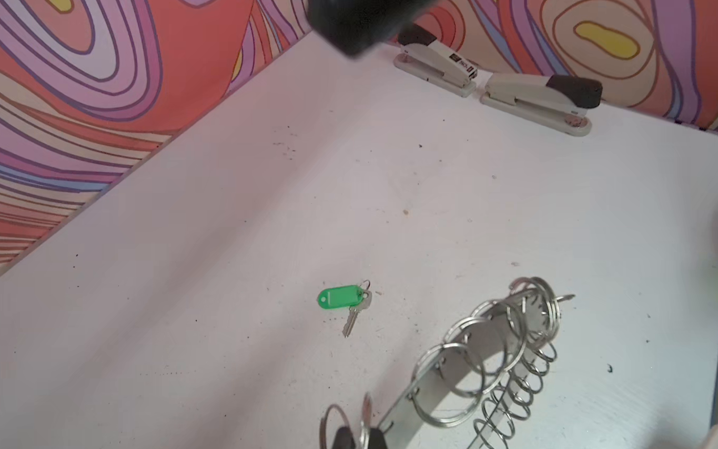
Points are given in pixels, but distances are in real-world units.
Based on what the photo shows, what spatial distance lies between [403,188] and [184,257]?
11.27 inches

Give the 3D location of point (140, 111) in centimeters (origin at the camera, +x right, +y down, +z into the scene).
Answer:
(-33.5, -15.9, 55.2)

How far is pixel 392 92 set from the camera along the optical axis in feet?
1.943

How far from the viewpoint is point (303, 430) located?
11.92 inches

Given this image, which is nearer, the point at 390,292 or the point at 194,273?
the point at 390,292

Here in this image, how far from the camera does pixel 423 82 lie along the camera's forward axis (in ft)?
1.978

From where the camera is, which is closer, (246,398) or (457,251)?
(246,398)

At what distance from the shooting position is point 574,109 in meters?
0.484

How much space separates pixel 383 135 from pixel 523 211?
22.1 cm

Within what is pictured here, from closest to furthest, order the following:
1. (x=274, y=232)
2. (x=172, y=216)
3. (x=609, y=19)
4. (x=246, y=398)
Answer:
(x=246, y=398), (x=274, y=232), (x=172, y=216), (x=609, y=19)

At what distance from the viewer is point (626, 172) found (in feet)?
1.474

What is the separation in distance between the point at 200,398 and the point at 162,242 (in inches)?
8.03

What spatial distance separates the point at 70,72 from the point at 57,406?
15.01 inches

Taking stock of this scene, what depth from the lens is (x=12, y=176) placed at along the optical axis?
44.9cm

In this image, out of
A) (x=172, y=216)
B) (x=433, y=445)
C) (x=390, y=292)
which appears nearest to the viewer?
(x=433, y=445)

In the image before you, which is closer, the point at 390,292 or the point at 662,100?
the point at 390,292

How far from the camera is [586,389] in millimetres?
305

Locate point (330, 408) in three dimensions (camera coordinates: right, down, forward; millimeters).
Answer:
(-26, 158, 312)

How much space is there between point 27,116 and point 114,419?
36.7 cm

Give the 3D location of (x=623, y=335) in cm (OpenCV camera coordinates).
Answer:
(25.0, 9.9, 33.1)

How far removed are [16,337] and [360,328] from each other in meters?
0.383

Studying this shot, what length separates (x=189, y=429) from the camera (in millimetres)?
310

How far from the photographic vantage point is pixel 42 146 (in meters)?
0.465
